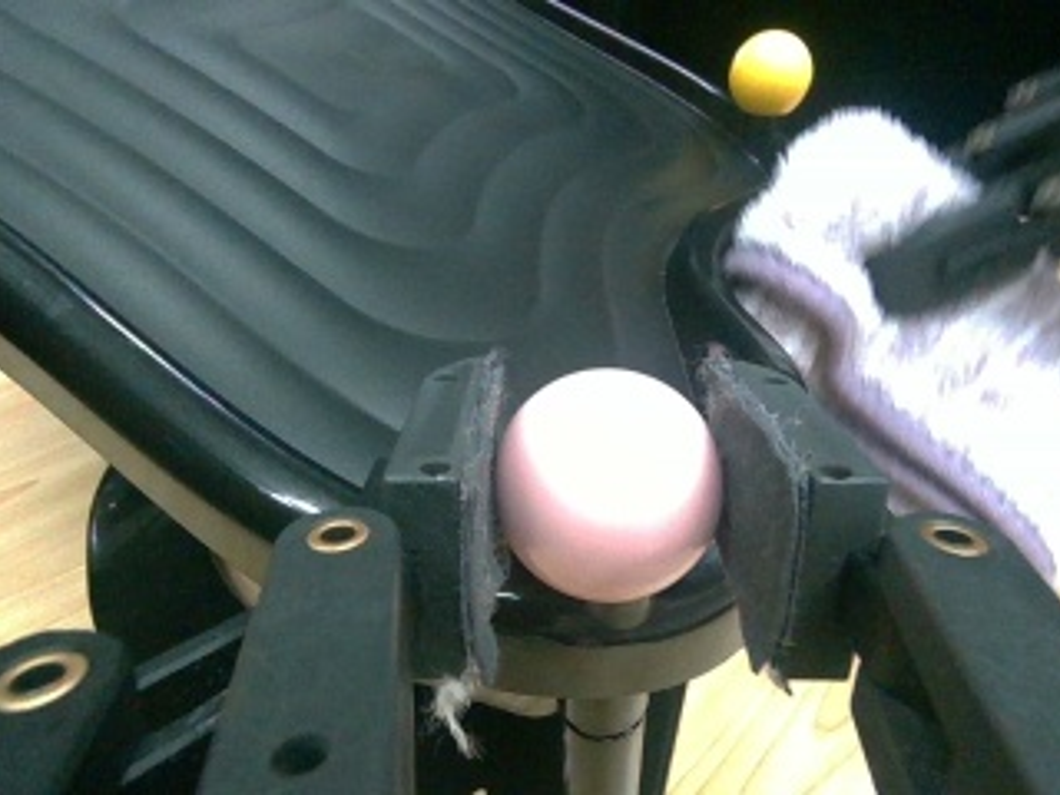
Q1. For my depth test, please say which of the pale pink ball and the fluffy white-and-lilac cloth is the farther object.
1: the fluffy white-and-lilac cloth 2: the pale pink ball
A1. 1: the fluffy white-and-lilac cloth

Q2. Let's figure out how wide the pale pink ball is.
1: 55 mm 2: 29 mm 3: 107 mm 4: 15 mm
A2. 2: 29 mm

